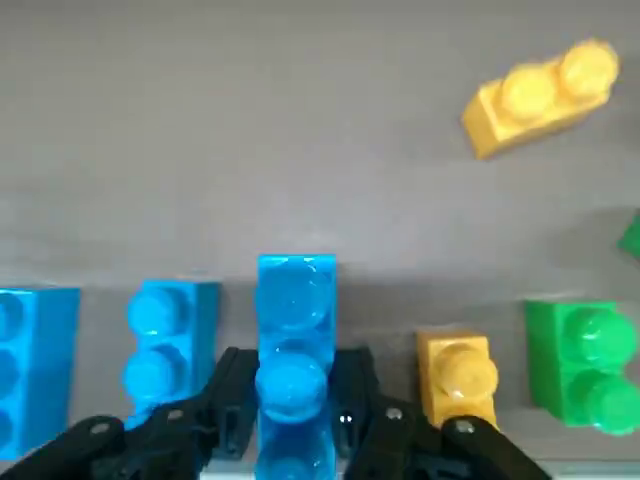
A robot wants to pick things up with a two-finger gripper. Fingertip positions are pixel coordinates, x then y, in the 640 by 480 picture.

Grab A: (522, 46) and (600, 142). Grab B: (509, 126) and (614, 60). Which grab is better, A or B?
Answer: A

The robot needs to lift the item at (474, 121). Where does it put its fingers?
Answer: [[514, 64], [550, 147]]

